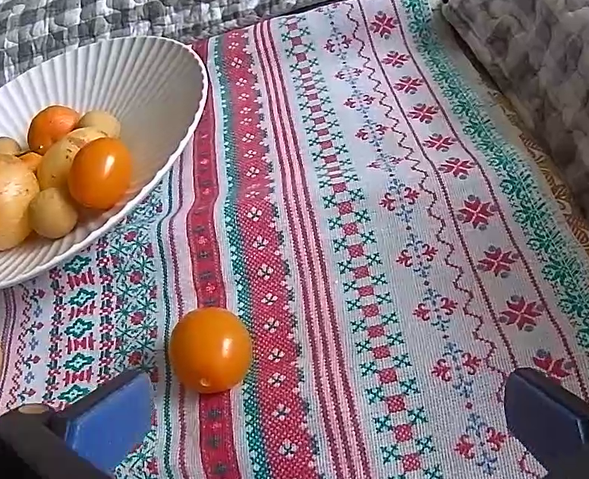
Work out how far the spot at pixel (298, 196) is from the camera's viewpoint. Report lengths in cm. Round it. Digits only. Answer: 27
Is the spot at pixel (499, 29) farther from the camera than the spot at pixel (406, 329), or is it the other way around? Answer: spot at pixel (499, 29)
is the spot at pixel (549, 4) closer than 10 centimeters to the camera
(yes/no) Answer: No.
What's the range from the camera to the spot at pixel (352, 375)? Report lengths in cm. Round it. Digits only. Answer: 21
